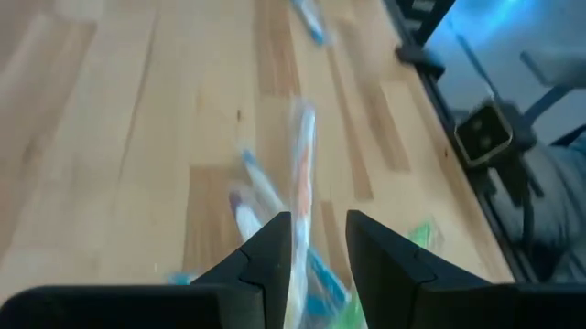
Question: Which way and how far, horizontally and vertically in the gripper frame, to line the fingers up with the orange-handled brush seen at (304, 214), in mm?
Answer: left: 4 and down: 42

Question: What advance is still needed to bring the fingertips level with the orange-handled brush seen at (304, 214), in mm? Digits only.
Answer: 80

